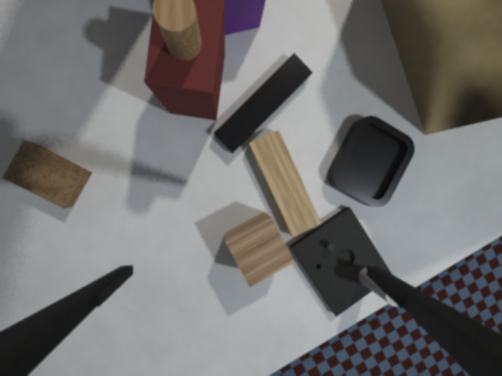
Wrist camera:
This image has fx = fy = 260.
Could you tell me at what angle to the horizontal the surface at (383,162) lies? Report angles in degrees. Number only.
0
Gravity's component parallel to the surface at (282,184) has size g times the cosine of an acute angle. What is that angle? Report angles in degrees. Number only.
90
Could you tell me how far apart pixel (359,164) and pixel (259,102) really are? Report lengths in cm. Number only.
12
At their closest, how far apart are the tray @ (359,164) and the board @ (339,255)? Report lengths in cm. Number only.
1
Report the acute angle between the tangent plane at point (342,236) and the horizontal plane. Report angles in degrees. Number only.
0
